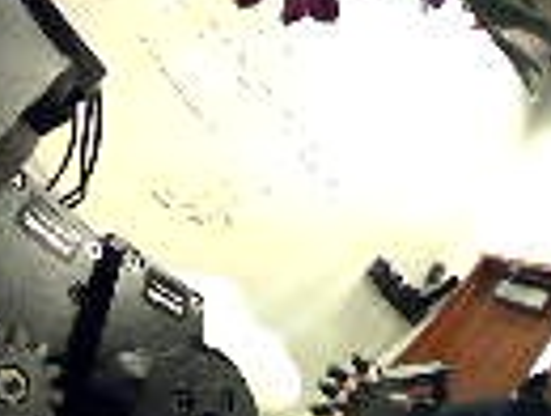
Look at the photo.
distance camera to the surface at (328, 184) (meters)	1.3
d(the surface at (99, 2), the surface at (328, 95)) (meters)	1.0
depth separation the surface at (294, 222) to the surface at (485, 193) (meters)	0.3
the surface at (328, 95) depth (from camera) (meters)	1.2
the surface at (447, 201) vs the surface at (99, 2) nearer	surface at (99, 2)
real distance the surface at (294, 222) to the surface at (328, 184) (meters)	0.2
